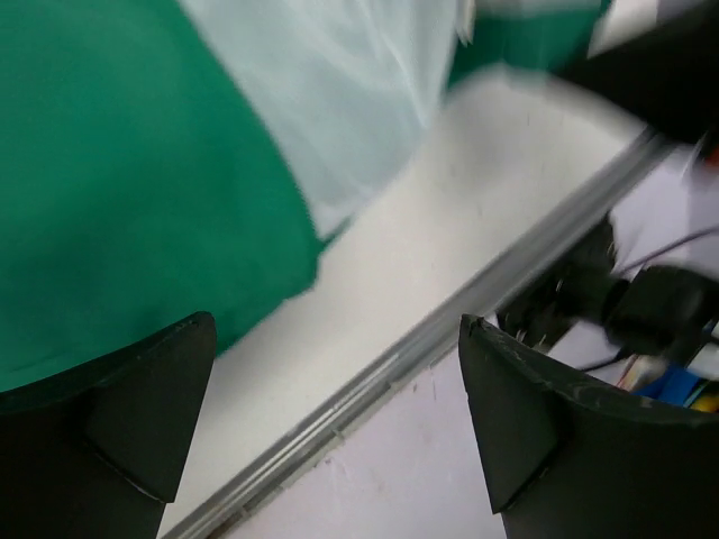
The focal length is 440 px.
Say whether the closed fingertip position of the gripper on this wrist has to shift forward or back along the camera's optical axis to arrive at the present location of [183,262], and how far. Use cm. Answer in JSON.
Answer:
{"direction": "forward", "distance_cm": 9.2}

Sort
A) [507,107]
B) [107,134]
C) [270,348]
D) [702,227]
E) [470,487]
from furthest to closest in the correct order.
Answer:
[702,227] → [470,487] → [507,107] → [270,348] → [107,134]

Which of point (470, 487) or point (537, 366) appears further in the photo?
point (470, 487)

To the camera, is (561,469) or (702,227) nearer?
(561,469)

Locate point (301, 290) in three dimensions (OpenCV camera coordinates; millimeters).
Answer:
(-34, 11, 304)

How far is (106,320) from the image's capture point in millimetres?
227

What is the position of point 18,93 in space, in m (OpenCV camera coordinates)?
(-0.138, -0.075, 0.181)

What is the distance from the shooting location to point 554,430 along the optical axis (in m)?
0.078

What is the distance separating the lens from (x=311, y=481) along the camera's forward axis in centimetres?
36.5

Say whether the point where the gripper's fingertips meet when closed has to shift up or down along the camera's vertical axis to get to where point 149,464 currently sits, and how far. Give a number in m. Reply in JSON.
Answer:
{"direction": "down", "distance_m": 0.028}

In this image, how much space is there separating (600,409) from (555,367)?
27 millimetres

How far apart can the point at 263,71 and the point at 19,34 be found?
102 millimetres

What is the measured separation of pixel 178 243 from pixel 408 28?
172 millimetres

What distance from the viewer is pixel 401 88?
0.814ft

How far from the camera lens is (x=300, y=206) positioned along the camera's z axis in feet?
0.857

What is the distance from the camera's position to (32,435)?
66mm

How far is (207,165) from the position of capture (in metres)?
0.229

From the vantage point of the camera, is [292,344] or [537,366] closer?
[537,366]

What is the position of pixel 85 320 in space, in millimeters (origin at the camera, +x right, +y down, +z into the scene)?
(-134, 24, 222)

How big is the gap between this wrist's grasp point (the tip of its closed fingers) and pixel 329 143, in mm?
134

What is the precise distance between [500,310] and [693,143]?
0.260 meters

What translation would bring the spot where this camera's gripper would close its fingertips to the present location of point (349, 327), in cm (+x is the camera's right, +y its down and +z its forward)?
(0.4, 2.5, 19.8)

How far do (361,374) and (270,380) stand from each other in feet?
0.272

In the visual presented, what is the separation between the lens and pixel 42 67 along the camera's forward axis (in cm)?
18.3

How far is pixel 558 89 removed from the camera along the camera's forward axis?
0.236 metres

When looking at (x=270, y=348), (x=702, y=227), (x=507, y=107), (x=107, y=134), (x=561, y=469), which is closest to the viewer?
(x=561, y=469)

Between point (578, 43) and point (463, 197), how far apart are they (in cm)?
16.1
